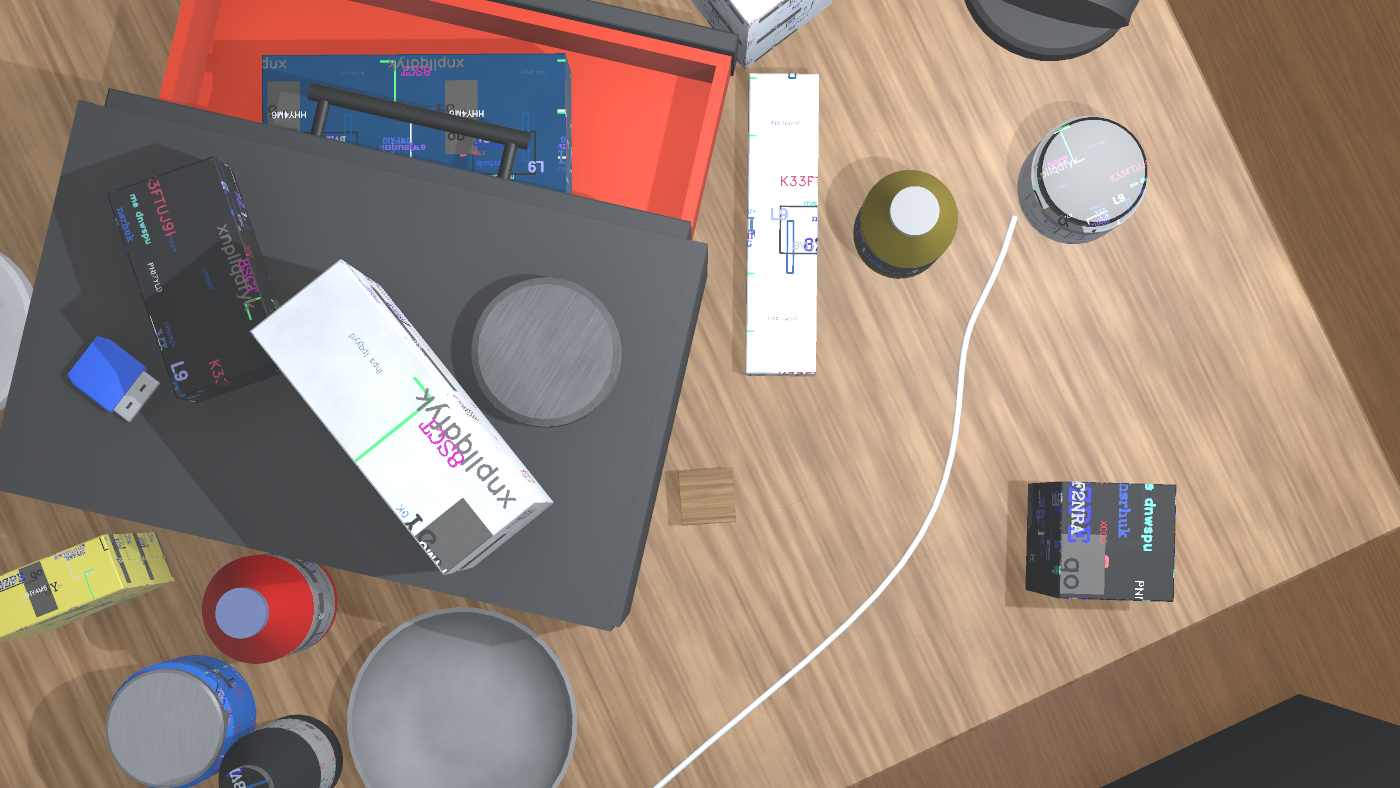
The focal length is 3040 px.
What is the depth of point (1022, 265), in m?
2.01
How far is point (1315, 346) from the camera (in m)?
2.01
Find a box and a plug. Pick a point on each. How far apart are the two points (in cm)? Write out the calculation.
Box: at (1101, 540), depth: about 181.6 cm
Plug: at (113, 378), depth: about 175.4 cm
Difference in the image plane: about 58.6 cm
Depth difference = 181.6 - 175.4 = 6.2 cm
Distance = sqrt(difference in the image plane^2 + depth difference^2) = sqrt(58.6^2 + 6.2^2) = 58.9 cm
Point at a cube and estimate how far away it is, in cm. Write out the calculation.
Position in the image: (707, 496)
Opposite edges: (705, 469), (709, 523)
Size in pixels = sqrt((709 - 705)^2 + (523 - 469)^2) = 54 px
Real size: about 3.5 cm
Distance from the camera = focal length * real size / size in pixels = 3040 * 3.5 / 54 = 197.0 cm
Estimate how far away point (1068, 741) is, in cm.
285.9
